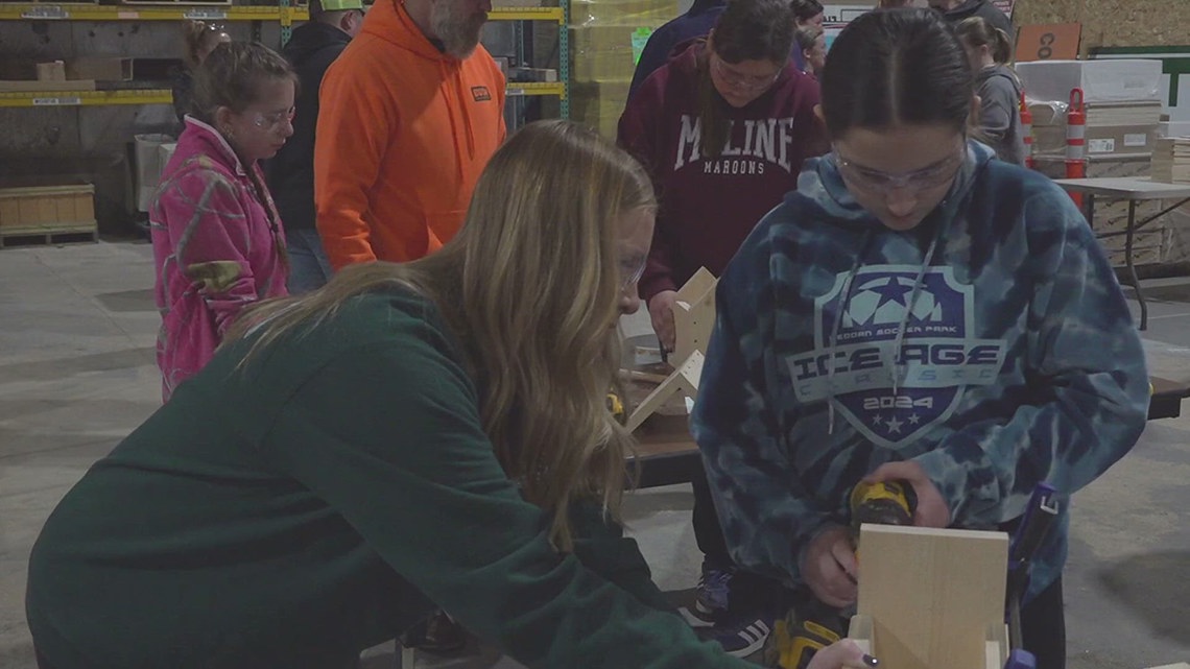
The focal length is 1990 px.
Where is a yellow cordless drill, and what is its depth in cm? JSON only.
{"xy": [814, 634], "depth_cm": 227.9}
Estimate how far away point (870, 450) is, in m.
2.326
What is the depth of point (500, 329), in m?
2.142
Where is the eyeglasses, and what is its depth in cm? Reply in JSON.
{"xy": [900, 180], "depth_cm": 226.6}
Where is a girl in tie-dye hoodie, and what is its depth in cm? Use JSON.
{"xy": [911, 333], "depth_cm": 231.0}
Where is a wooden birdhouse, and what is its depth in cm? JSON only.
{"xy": [694, 315], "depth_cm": 346.9}
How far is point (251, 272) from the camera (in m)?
3.536
